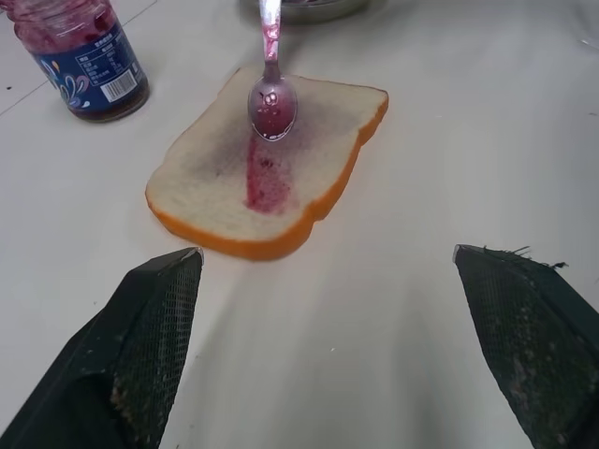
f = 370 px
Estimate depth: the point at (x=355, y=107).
The point at (x=355, y=107) sits about 0.220 meters away.
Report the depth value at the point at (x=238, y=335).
It's about 0.155 meters away.
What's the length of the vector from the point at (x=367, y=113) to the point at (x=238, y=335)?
About 0.142 meters apart.
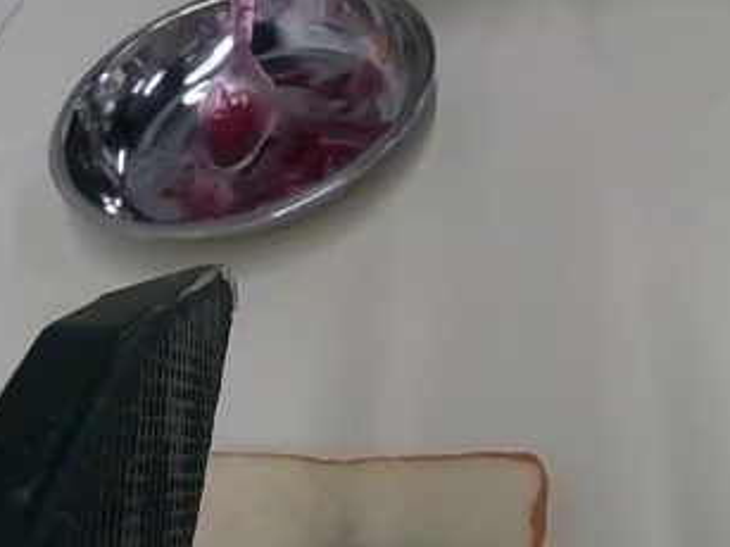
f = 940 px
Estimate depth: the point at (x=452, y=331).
The point at (x=452, y=331) sits about 0.271 meters away.
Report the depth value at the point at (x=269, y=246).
It's about 0.312 meters away.
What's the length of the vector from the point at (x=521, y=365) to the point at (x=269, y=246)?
About 0.098 meters apart.
